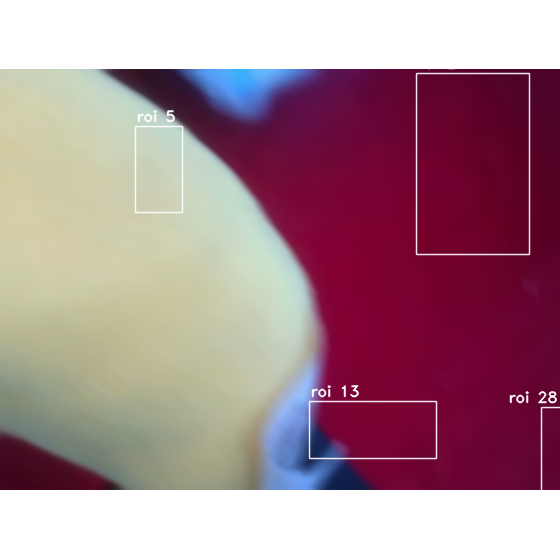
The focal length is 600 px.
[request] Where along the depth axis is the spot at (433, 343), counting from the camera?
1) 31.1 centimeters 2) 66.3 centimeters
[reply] 1
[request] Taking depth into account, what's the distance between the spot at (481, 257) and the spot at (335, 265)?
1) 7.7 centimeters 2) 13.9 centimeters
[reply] 1
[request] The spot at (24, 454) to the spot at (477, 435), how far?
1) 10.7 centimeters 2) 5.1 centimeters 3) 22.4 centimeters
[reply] 3
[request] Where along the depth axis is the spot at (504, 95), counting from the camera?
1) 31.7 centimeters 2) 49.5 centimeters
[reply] 1
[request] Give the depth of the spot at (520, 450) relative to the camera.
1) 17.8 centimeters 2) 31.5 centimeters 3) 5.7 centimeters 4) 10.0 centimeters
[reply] 2
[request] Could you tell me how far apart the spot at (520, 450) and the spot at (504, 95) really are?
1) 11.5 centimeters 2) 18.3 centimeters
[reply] 2
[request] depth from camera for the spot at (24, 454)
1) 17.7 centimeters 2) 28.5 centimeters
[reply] 2
